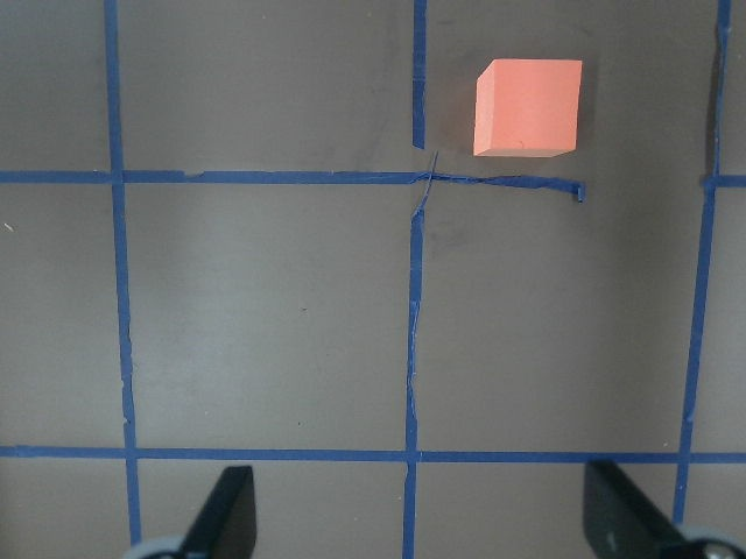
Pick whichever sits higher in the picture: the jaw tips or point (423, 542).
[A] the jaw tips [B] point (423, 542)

A

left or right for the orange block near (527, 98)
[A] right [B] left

A

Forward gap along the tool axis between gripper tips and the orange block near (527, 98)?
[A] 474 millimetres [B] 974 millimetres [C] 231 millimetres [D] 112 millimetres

C

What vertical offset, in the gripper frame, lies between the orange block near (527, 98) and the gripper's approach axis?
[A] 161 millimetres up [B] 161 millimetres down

A

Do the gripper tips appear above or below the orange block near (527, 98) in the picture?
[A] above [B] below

B

